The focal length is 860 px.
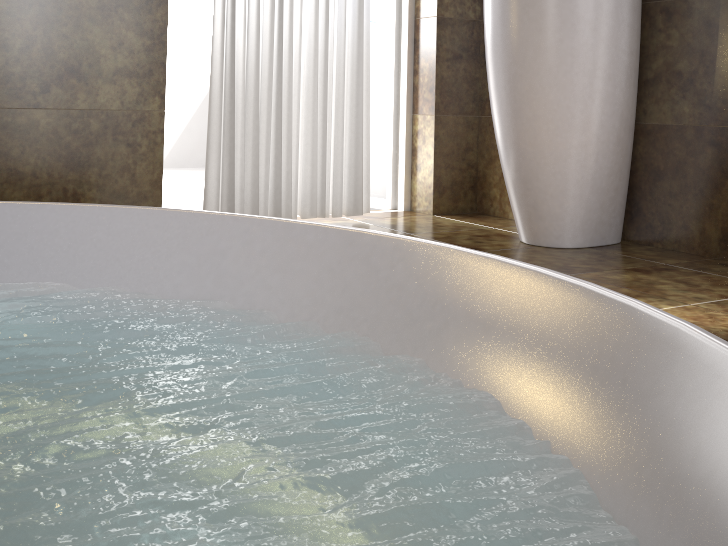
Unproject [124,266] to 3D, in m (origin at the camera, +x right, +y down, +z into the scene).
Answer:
(-0.39, -0.01, 1.44)

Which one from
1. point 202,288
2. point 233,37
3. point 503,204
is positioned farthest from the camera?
point 503,204

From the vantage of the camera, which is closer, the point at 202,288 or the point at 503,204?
the point at 202,288

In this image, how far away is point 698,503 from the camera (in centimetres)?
65

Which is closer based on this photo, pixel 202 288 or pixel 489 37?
pixel 202 288

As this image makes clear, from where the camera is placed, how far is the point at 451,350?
108 centimetres

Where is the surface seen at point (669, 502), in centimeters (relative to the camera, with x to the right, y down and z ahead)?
(22, 16, 68)

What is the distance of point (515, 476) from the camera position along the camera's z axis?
0.81 meters

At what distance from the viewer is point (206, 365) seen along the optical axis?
1.06 m

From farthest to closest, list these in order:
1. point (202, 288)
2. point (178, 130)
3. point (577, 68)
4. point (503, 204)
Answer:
point (178, 130) > point (503, 204) > point (577, 68) > point (202, 288)

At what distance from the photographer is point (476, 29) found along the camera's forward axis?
309 centimetres

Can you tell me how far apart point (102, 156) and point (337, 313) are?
57.8 inches

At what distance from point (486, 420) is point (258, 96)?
73.4 inches

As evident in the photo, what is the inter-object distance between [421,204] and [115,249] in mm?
1847

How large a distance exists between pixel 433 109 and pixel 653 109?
828 millimetres

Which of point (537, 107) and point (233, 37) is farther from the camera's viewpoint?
point (233, 37)

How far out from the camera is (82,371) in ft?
3.34

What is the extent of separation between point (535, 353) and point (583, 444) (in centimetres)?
15

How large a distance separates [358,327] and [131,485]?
498 millimetres

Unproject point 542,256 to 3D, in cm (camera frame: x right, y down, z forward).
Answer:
(47, -5, 235)

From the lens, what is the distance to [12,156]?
2.34 meters

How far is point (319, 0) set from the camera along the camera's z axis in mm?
2712

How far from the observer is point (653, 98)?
8.17ft
